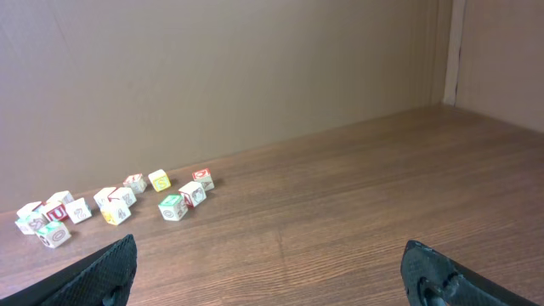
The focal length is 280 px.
How wide should I open the fingers to get around the tree-marked cube @ <172, 207>? Use a full sentence. The physical width of the tree-marked cube @ <172, 207> comes out to 41 mm.
So how far is the tree-marked cube @ <172, 207> from the tree cube @ <193, 192>? Use a full sentence. The direct distance between the tree-marked cube @ <172, 207> and the tree cube @ <193, 192> works out to 43 mm.
The tree cube @ <193, 192> is how far from the camera? Use a full sentence. The tree cube @ <193, 192> lies at roughly 459 mm from the camera.
